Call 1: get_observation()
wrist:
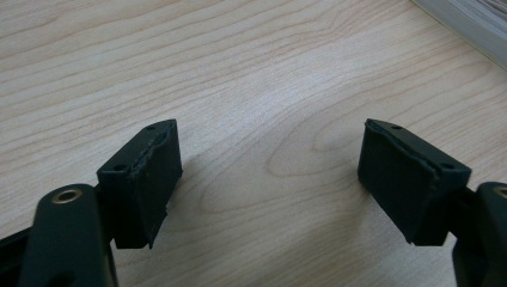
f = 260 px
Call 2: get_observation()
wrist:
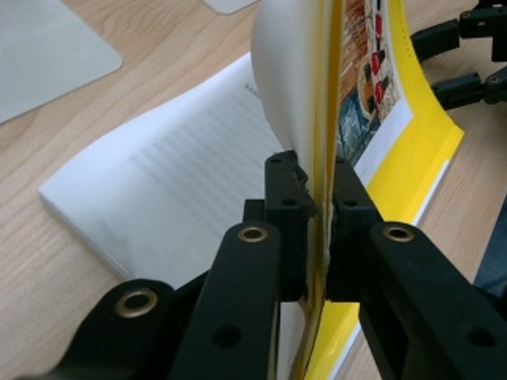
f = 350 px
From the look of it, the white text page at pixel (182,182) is 18.8 cm from the camera.
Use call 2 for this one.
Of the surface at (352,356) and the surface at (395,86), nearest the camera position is the surface at (352,356).
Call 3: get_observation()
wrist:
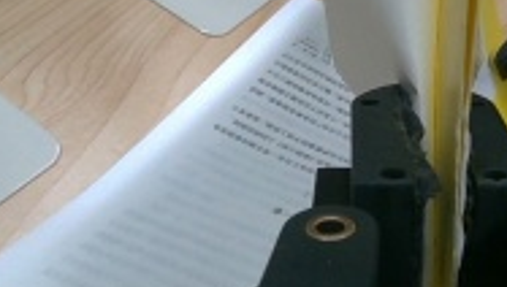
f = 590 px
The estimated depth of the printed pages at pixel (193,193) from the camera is 24.4 cm.
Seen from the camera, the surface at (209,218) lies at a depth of 23.8 cm.
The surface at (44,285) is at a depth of 21.7 cm.
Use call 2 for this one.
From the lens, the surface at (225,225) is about 18.1 cm away.
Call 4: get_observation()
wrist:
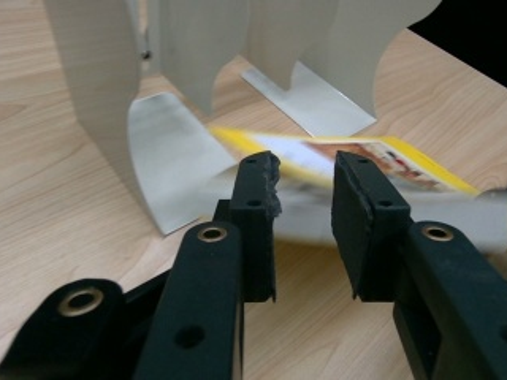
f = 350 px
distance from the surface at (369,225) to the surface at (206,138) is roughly 23.7 cm
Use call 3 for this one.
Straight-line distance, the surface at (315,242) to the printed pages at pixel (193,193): 17.2 cm.
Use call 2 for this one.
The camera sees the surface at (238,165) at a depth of 20.1 cm.
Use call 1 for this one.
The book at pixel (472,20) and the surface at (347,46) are 6.5 cm apart.
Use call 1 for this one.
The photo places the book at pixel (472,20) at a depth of 13.2 cm.
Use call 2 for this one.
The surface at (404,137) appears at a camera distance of 21.4 cm.
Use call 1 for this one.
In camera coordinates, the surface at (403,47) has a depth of 13.3 cm.
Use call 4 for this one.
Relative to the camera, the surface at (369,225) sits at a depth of 8.1 cm.
